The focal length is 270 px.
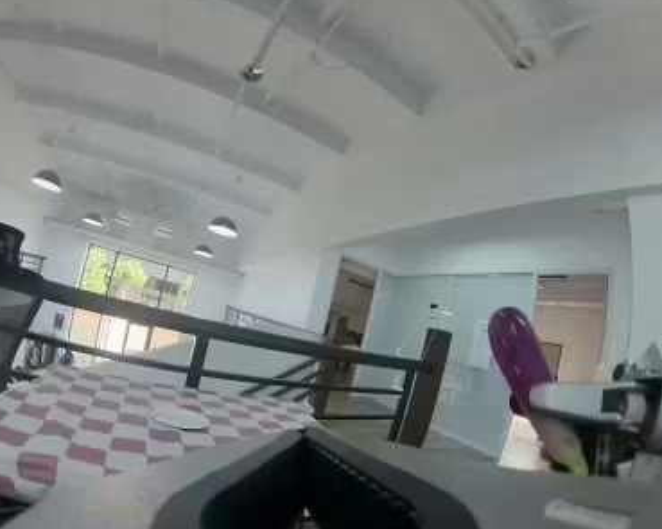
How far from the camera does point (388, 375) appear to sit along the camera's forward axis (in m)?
4.414

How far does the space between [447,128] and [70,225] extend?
24.918 feet

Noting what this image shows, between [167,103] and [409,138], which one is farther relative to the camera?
[167,103]

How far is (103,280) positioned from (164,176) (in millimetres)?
2855

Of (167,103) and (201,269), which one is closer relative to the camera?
(167,103)

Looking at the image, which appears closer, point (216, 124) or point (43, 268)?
point (216, 124)

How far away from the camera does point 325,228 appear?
4066 mm

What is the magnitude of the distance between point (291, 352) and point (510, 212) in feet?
6.234

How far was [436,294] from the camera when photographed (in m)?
4.497

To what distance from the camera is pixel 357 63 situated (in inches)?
93.70

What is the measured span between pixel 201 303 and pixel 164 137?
3.952 metres

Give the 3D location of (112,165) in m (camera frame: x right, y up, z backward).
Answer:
(-4.502, 2.255, -4.589)

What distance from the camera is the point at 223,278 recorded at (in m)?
6.608

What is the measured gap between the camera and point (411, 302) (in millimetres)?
4854

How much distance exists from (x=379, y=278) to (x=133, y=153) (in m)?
5.472

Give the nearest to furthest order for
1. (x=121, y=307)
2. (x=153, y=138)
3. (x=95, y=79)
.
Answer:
1. (x=121, y=307)
2. (x=95, y=79)
3. (x=153, y=138)

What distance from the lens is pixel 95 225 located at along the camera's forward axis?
5065 mm

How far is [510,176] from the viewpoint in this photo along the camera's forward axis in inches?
74.98

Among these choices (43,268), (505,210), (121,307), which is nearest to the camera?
(121,307)

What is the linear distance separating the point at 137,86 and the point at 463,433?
6.827m

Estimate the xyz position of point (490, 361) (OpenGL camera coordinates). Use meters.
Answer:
(2.238, -1.270, -3.391)

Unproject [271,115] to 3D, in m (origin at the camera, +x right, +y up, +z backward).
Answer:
(-0.767, 2.081, -3.531)

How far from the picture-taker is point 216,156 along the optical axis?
4409 millimetres
